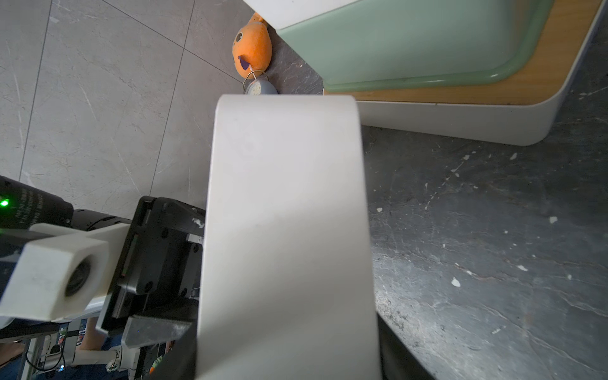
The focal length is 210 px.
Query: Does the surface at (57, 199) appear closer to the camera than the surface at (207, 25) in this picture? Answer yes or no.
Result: Yes.
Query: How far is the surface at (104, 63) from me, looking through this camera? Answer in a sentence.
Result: The camera's distance to the surface at (104, 63) comes out to 525 millimetres.
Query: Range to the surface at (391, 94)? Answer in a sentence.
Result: In camera coordinates, the surface at (391, 94) has a depth of 217 millimetres.
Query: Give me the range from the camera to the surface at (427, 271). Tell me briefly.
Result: The depth of the surface at (427, 271) is 252 millimetres.
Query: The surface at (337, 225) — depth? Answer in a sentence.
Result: Along the camera's viewing axis, the surface at (337, 225) is 77 millimetres out.
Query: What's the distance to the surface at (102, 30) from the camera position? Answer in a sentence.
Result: The range from the camera to the surface at (102, 30) is 510 millimetres.
